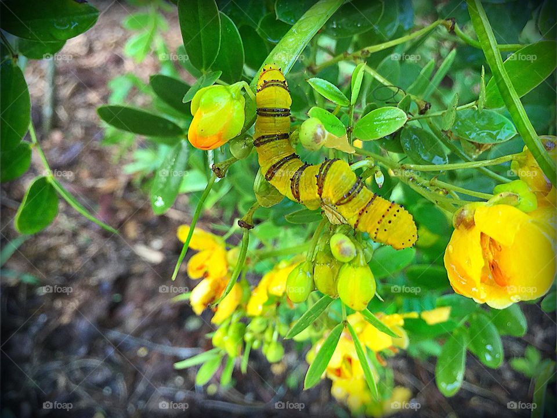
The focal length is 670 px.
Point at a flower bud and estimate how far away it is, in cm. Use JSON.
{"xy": [216, 116], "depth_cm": 10.0}
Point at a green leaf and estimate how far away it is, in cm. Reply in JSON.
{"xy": [138, 122], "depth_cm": 14.4}
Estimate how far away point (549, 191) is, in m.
0.105
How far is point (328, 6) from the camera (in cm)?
11.8
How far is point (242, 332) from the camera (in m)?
0.151
